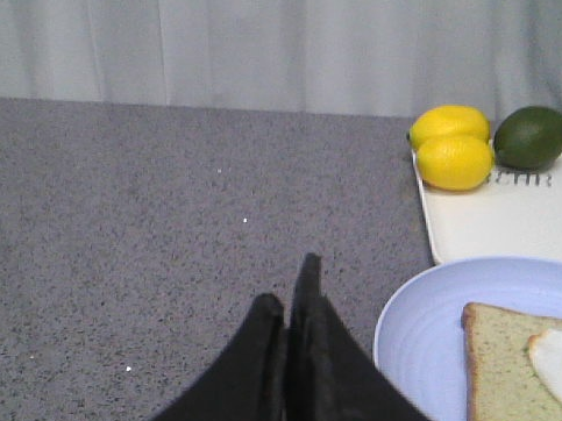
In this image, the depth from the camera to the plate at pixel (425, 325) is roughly 39 centimetres.
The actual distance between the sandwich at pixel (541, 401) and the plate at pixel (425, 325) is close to 9 centimetres.
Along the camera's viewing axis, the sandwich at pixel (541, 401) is 32 centimetres out.
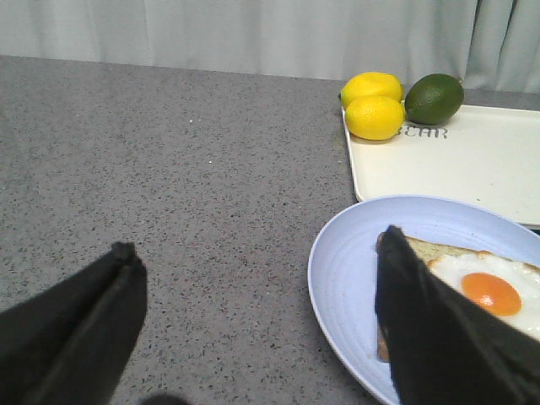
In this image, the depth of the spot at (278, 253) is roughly 37 centimetres.
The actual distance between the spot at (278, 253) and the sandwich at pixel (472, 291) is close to 16 centimetres.
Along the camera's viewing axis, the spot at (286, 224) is 40 centimetres out.
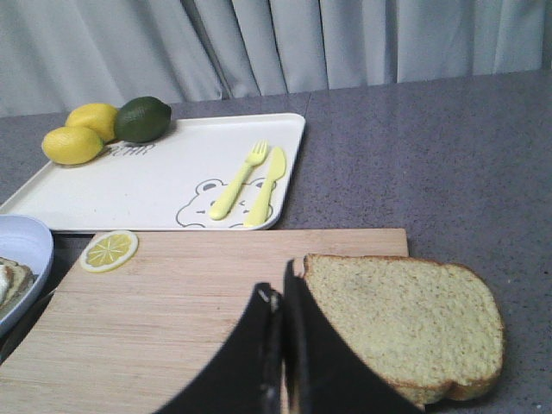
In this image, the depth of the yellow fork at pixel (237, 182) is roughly 52 centimetres.
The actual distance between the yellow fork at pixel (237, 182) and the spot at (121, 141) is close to 26 centimetres.
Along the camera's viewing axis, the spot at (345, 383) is 7 centimetres out.
